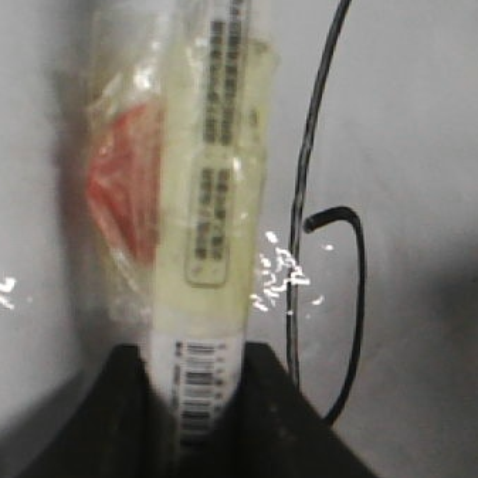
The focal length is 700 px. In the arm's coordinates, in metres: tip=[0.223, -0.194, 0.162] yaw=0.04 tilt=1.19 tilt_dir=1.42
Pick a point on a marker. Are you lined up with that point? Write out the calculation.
Marker: at (213, 212)
Going straight down, the gripper lands at: (189, 396)
Offset right in the image ≈ -0.013 m (as if seen from straight overhead; perspective puts the point's pixel right of the landing spot)
Offset up in the image ≈ 0.011 m
Image right, in the arm's axes = (cos(yaw), sin(yaw)) = (cos(0.04), sin(0.04)) = (0.999, 0.040)
Image up, in the arm's axes = (-sin(yaw), cos(yaw)) = (-0.040, 0.999)
Move = offset right * image right + offset up * image up = -0.013 * (0.999, 0.040) + 0.011 * (-0.040, 0.999) = (-0.013, 0.010) m
Target = tip + move = (0.223, -0.194) + (-0.013, 0.010) = (0.210, -0.184) m
Length of the move = sqrt((-0.013)^2 + 0.010^2) = 0.016 m
Lined up (within 0.02 m)? 0.016 < 0.02, so yes
